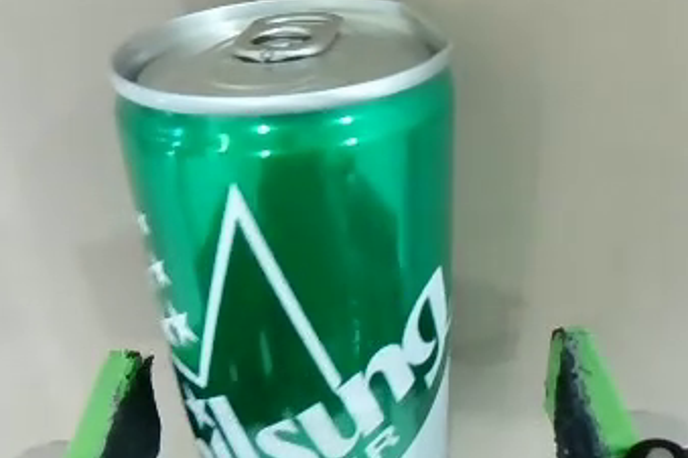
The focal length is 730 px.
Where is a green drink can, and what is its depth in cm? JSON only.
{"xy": [295, 266], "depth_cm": 10.1}
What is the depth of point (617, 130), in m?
0.137
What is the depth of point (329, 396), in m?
0.111
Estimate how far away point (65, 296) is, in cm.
17.1
